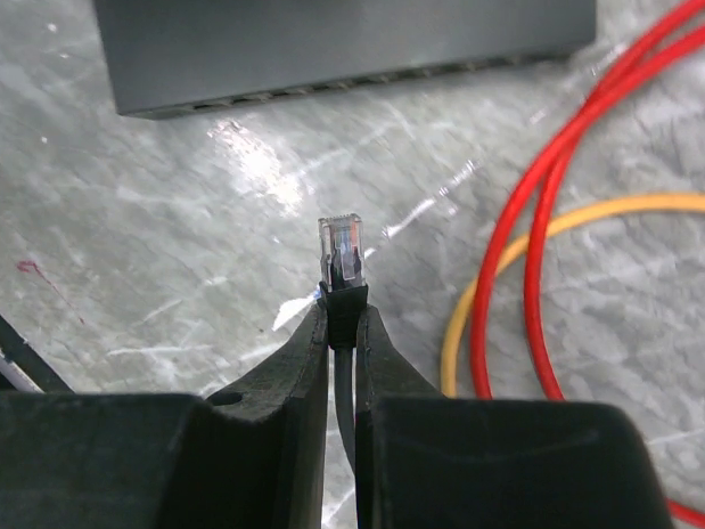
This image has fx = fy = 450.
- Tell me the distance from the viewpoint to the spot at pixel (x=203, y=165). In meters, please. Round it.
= 0.18
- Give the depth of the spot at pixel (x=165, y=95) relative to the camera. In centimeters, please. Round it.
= 15
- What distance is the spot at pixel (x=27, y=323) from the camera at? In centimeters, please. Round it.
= 21
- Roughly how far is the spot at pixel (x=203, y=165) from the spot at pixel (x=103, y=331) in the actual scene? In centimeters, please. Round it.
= 9
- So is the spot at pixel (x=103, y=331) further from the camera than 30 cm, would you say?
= no
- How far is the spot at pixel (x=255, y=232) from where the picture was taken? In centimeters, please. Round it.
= 19
